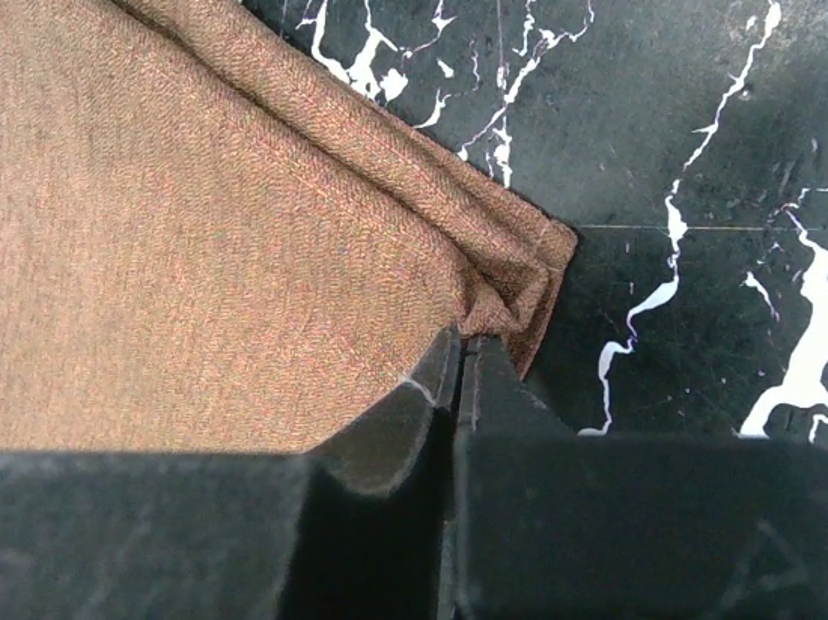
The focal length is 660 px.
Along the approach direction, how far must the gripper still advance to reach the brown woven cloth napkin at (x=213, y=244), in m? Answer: 0.047
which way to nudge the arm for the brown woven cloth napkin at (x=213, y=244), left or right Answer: left
